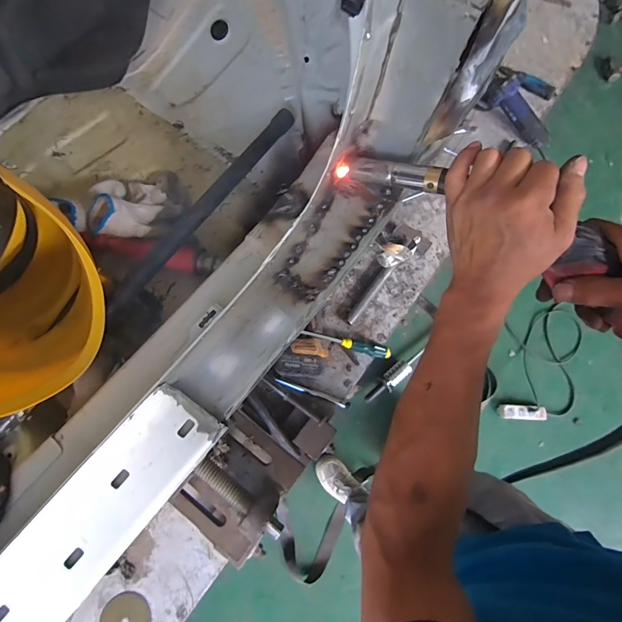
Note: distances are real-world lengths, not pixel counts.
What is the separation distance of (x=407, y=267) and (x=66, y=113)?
0.807 meters

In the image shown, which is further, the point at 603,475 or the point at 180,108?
the point at 603,475

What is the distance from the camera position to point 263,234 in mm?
433

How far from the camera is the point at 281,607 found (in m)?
1.207

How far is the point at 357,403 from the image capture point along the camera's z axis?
131.0cm

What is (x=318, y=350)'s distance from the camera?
0.794m

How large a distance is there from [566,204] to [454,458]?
22.2cm

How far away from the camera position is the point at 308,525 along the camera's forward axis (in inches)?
49.35

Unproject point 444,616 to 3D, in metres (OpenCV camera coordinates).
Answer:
(0.090, 0.207, 0.228)

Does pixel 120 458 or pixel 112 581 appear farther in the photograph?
pixel 112 581

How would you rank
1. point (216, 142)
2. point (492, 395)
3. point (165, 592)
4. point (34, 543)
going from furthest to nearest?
point (492, 395) > point (165, 592) > point (216, 142) > point (34, 543)

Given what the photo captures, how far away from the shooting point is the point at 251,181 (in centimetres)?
56.4

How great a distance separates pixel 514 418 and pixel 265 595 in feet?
3.807

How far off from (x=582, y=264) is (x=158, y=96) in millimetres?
687

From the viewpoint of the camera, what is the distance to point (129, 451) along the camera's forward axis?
0.361 meters

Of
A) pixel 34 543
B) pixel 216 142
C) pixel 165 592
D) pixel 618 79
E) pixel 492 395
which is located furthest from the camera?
pixel 618 79

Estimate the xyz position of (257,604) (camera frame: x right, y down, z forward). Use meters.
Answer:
(-0.194, 1.059, 1.220)

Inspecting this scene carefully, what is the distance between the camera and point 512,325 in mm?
1463

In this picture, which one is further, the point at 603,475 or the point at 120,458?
the point at 603,475

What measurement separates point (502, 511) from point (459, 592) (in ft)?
1.378

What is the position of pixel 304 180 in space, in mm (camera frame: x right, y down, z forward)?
(-9, -179, 463)

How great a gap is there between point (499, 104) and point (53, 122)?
3.877 ft

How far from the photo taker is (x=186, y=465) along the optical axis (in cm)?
37.4
